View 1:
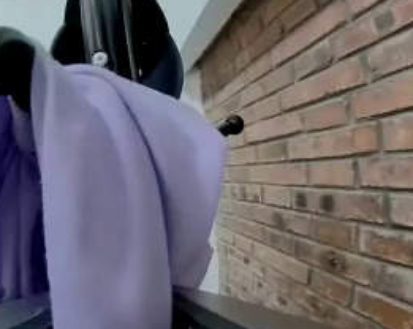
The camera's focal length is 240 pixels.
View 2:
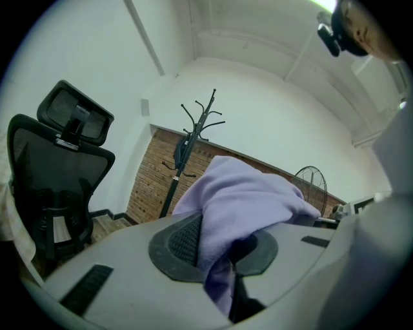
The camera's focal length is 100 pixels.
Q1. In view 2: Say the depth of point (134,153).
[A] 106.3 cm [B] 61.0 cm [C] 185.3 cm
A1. [A]

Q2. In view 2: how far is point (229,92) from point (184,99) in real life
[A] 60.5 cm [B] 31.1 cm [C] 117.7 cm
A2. [A]

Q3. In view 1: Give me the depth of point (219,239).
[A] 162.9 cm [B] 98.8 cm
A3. [B]

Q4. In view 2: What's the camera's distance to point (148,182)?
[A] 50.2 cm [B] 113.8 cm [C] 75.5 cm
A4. [B]

